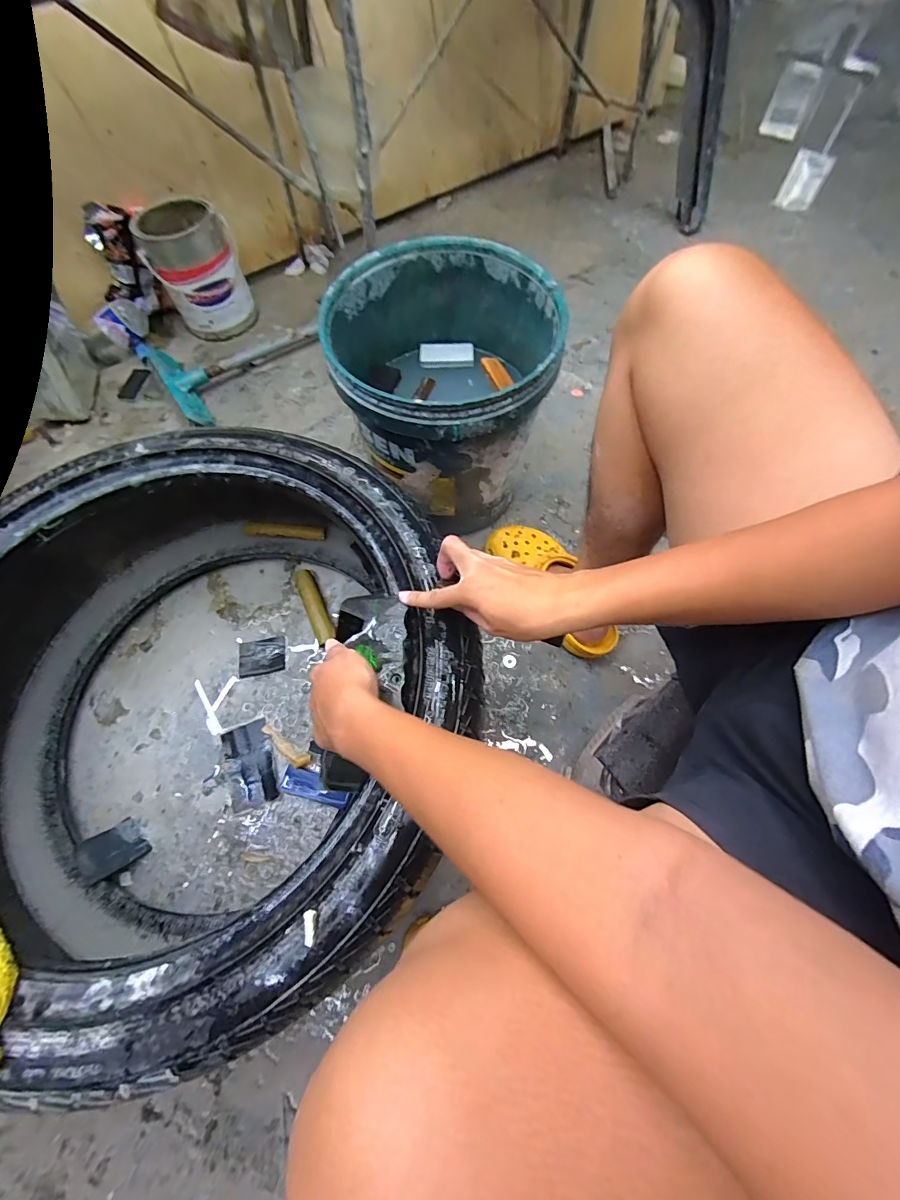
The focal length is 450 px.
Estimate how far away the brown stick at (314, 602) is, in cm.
74.1
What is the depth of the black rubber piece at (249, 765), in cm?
64.9
